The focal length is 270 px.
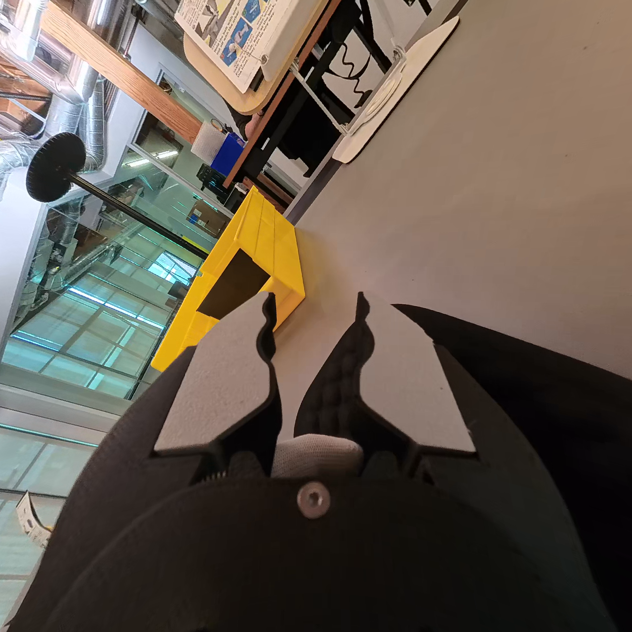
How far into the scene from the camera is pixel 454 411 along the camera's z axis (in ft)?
0.23

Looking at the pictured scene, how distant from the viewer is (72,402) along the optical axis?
13.521ft

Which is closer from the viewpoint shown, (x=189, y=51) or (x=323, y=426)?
(x=323, y=426)

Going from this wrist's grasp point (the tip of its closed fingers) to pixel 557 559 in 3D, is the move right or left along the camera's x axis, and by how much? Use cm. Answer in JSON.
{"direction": "right", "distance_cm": 4.1}

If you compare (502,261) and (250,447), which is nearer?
(250,447)

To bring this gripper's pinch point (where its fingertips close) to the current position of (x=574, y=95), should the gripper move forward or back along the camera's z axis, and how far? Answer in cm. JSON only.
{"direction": "forward", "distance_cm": 3.8}

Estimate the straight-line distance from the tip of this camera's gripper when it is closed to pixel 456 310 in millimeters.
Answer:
96

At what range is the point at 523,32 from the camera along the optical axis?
0.25 meters

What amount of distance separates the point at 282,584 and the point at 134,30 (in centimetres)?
451.1

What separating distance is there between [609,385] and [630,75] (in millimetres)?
201

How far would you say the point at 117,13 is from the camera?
2.04 m

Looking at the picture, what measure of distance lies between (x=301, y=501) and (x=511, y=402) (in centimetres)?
9.5

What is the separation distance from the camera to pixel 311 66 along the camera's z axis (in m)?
1.42

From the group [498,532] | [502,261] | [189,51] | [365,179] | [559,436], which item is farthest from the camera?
[189,51]

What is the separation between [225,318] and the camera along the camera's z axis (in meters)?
0.10

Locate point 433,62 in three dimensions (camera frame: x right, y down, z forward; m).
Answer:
(0.166, -0.357, 0.373)

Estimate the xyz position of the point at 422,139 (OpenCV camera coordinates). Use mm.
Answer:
(121, -202, 302)

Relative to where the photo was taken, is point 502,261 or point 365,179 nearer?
point 502,261

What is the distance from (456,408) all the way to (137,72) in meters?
3.06

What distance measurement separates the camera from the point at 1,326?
3.14 m

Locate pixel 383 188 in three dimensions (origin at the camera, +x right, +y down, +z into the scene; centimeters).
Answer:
(8.2, -15.3, 32.0)

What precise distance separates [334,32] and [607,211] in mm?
1747

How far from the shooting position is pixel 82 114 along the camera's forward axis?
2724 mm

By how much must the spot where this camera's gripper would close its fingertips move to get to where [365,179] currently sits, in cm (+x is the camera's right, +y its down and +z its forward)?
(6.9, -18.2, 23.2)

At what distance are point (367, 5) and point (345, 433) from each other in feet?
6.97

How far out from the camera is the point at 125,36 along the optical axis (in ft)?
9.04

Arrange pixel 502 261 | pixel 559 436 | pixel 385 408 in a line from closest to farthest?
pixel 385 408, pixel 559 436, pixel 502 261
